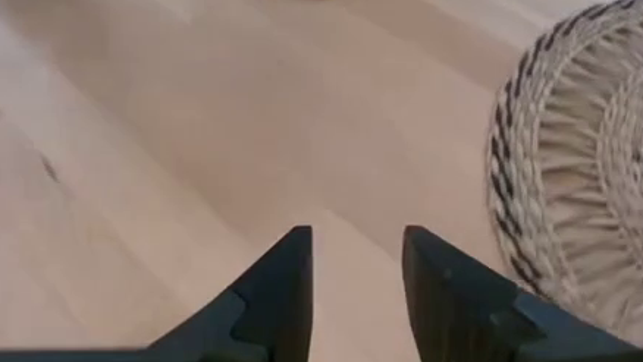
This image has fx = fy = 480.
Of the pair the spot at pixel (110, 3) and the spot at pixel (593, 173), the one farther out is the spot at pixel (110, 3).
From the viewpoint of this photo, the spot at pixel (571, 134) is 11.9 inches away.
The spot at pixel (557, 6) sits 14.4 inches from the camera.
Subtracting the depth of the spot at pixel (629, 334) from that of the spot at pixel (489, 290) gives -6.5 inches.
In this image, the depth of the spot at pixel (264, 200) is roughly 11.4 inches.
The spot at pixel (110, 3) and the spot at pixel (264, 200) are 9.2 inches apart.
